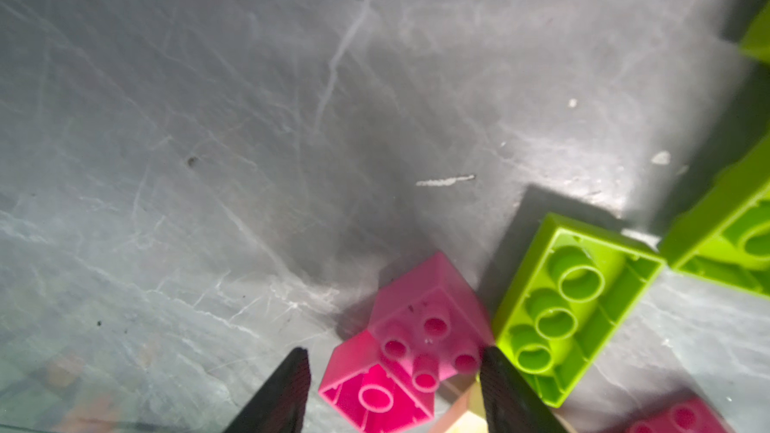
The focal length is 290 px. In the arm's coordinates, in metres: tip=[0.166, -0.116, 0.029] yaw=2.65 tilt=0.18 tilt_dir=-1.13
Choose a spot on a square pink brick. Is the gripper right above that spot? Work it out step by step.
Square pink brick: at (430, 296)
Where the gripper would land: (398, 359)
Error right in the image: about 0.011 m
Error up in the image: about 0.023 m
Image right, in the arm's axes = (cos(yaw), sin(yaw)) = (cos(2.65), sin(2.65)) = (-0.882, 0.472)
Image up, in the arm's axes = (-sin(yaw), cos(yaw)) = (-0.472, -0.882)
Move = error right * image right + error up * image up = 0.011 * (-0.882, 0.472) + 0.023 * (-0.472, -0.882) = (-0.021, -0.015) m
Goal = tip + move = (0.166, -0.116) + (-0.021, -0.015) = (0.145, -0.131) m
Distance to move = sqrt((-0.021)^2 + (-0.015)^2) = 0.026 m
Lined up (within 0.02 m)? 0.026 >= 0.02, so no
